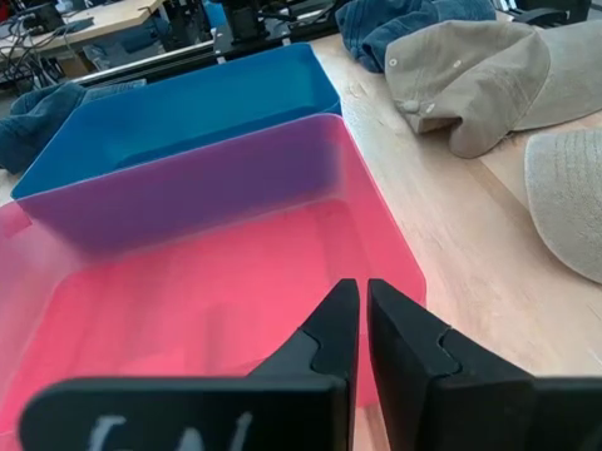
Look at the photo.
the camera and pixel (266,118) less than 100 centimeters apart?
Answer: yep
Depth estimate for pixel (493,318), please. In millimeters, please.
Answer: Around 216 millimeters.
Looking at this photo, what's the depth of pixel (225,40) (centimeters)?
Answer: 69.2 centimeters or so.
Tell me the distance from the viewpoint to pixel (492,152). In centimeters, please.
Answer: That's 32.6 centimeters.
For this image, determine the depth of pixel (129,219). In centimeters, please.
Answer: 31.6 centimeters or so.
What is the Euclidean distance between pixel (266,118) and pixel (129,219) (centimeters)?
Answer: ~20.4 centimeters
